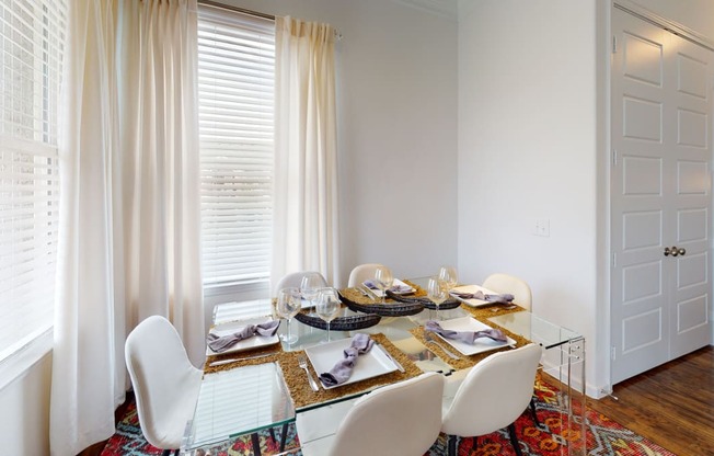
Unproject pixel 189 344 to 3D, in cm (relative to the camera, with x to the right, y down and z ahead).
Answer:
(-117, 82, 222)

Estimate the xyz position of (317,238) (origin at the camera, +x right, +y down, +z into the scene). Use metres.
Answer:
(-0.32, 0.08, 2.53)

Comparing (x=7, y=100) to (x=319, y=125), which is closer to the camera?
(x=7, y=100)

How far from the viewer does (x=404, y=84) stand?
297cm

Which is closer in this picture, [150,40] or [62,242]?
[62,242]

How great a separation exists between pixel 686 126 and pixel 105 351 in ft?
14.0

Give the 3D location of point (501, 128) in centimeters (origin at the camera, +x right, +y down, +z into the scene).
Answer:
(125, -86, 275)

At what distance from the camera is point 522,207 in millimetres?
2590

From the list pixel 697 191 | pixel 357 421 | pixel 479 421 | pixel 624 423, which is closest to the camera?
pixel 357 421

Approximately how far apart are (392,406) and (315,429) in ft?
1.75

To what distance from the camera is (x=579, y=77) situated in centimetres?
213

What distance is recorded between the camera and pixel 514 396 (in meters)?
1.17

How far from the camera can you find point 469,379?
1076 millimetres

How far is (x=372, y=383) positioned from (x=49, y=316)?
1.68m

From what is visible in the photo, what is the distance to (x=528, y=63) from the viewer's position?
2484 millimetres

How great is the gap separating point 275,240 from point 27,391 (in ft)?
4.79

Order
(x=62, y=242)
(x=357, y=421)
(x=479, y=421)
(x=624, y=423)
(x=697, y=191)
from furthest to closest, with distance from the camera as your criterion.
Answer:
(x=697, y=191) → (x=624, y=423) → (x=62, y=242) → (x=479, y=421) → (x=357, y=421)

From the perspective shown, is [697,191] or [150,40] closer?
[150,40]

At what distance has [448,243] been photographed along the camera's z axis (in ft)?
10.6

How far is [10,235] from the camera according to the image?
1313mm

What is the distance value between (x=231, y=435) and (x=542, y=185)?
250 cm

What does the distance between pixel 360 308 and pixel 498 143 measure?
6.53 ft

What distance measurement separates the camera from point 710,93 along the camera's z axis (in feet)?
8.73
